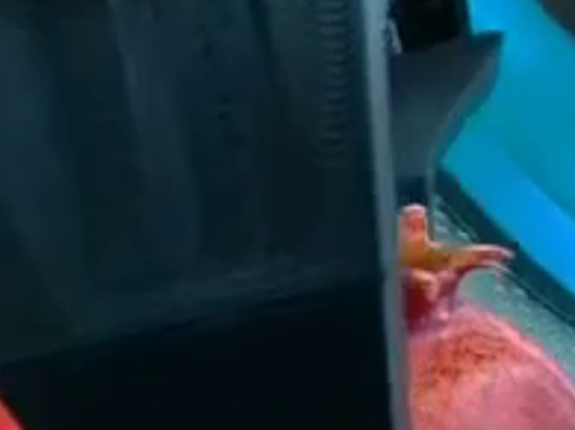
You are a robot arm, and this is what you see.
Question: Can you tell if the point at (x=496, y=419) is more than 0.2 m away from the camera? (Y/N)
Answer: N

Question: quick q: the point at (x=455, y=104) farther from cam than the point at (x=443, y=425)? (Y/N)
Answer: Y

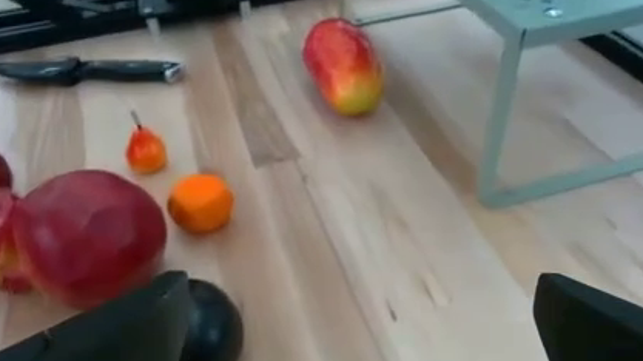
Question: Can you tell if the point at (x=631, y=275) is more than 0.6 m away from the camera? (Y/N)
Answer: N

Question: quick q: the point at (x=6, y=34) farther from cam than the point at (x=60, y=360)? (Y/N)
Answer: Y

